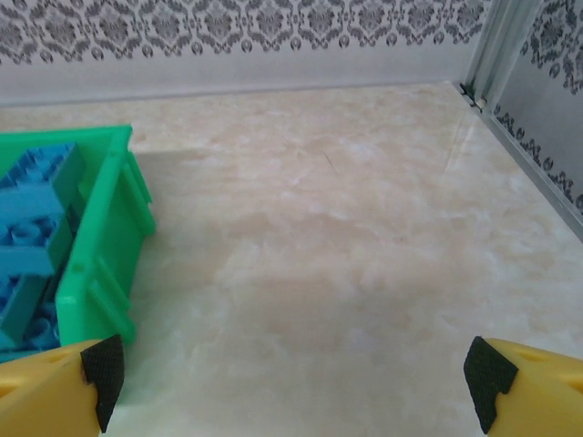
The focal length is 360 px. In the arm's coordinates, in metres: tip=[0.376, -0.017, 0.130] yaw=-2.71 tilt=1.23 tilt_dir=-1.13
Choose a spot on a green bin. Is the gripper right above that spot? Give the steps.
Green bin: pixel (100, 237)
Spot straight below the gripper: below the picture
Offset right in the picture ≈ -0.102 m
Offset up in the picture ≈ 0.085 m
Picture right, in the arm's axes = (cos(yaw), sin(yaw)) = (cos(-2.71), sin(-2.71)) = (-0.908, -0.418)
Picture up, in the arm's axes = (-sin(yaw), cos(yaw)) = (0.418, -0.908)
Move = offset right · picture right + offset up · picture up = -0.102 · (-0.908, -0.418) + 0.085 · (0.418, -0.908) = (0.128, -0.035) m
New position = tip + move = (0.376, -0.017) + (0.128, -0.035) = (0.504, -0.052) m
Distance to move = √(0.128² + (-0.035)²) = 0.133 m
Lined up (within 0.02 m)? 0.133 ≥ 0.02, so no
